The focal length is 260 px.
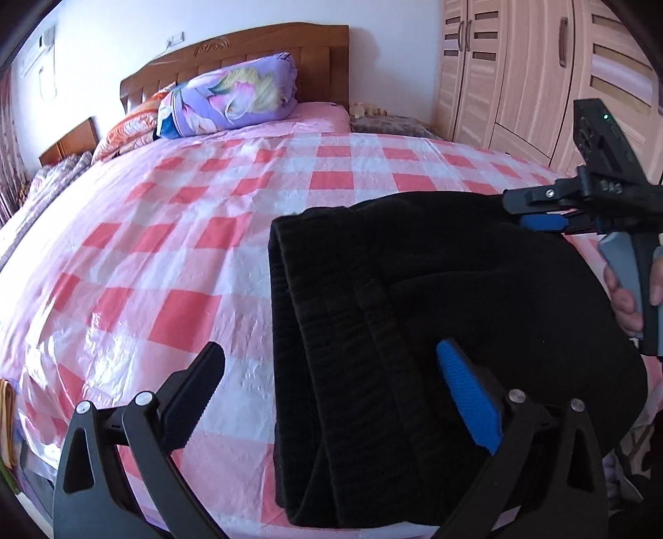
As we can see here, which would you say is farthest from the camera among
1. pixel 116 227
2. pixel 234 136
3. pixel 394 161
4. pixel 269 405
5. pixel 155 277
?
pixel 234 136

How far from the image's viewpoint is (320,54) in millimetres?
1115

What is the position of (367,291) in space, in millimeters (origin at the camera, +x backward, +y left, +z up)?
(-125, -19, -9)

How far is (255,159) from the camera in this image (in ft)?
1.33

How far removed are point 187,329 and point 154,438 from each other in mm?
152

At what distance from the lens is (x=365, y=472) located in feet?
0.23

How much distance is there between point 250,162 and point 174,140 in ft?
3.11

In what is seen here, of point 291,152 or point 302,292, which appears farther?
point 291,152

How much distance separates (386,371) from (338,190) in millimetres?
256

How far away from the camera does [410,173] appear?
0.34 m

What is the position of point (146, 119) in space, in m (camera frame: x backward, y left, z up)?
(-0.942, 1.017, 0.852)

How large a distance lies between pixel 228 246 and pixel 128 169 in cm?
96.0

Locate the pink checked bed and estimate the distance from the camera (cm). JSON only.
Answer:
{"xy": [174, 257], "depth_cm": 23.8}

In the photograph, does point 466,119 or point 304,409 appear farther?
point 466,119

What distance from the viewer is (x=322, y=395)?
9.6cm

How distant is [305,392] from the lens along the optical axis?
10.5cm

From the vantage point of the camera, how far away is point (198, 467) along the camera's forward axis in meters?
0.11

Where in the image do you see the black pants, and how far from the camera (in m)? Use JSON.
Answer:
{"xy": [435, 314], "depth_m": 0.120}

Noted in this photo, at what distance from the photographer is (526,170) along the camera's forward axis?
16.10 inches
